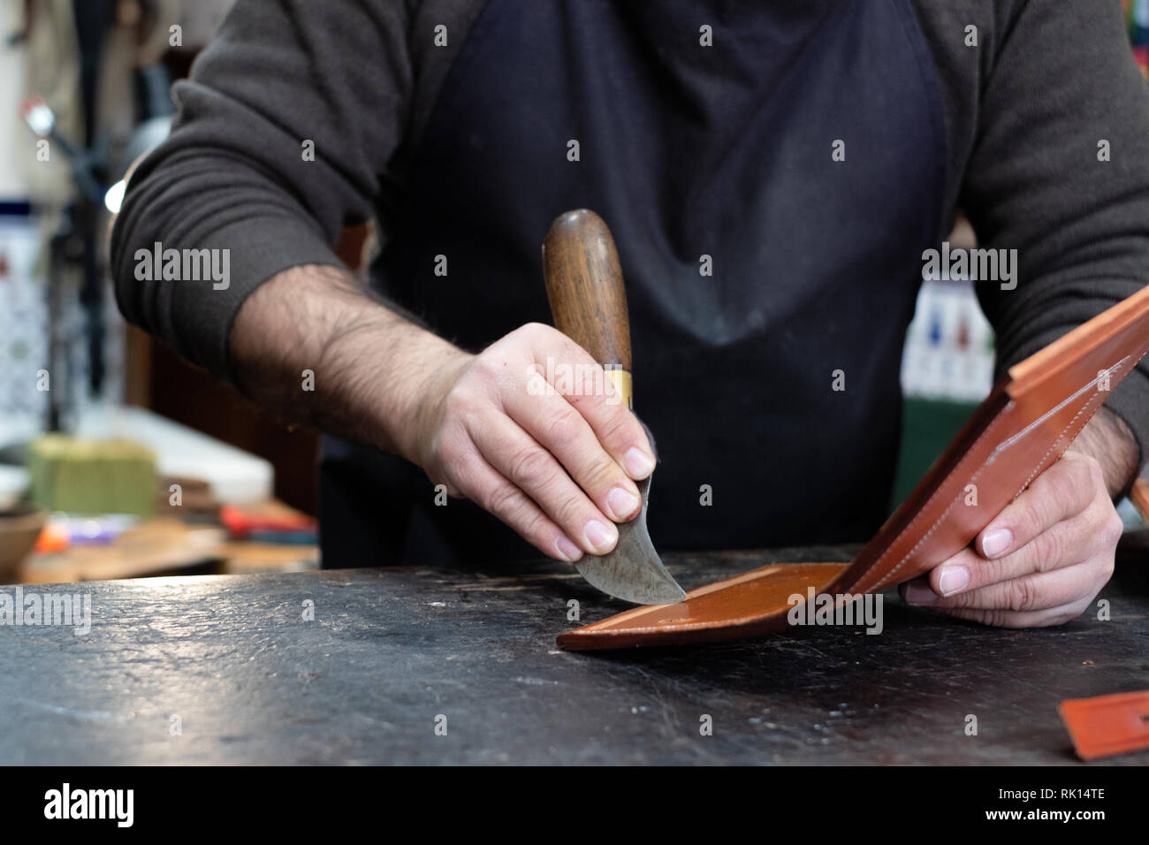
How far away does the leather working knife sit from the point where this was shot?
(A) 47.3 centimeters
(B) 82.1 centimeters
=> B
The leather working knife: how long?
(A) 6.1 centimeters
(B) 10.9 centimeters
(C) 19.5 centimeters
(D) 34.9 centimeters
=> C
